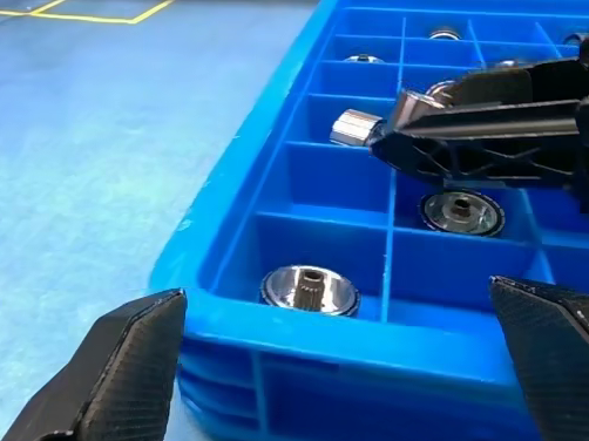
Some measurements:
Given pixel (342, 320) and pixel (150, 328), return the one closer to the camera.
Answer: Pixel (150, 328) is nearer the lens.
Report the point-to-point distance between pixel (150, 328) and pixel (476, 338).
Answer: Roughly 0.07 m in a straight line.
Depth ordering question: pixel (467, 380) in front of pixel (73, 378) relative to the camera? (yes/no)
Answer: No.
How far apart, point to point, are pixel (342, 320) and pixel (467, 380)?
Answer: Close to 0.03 m.
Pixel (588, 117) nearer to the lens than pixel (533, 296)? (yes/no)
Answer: No.
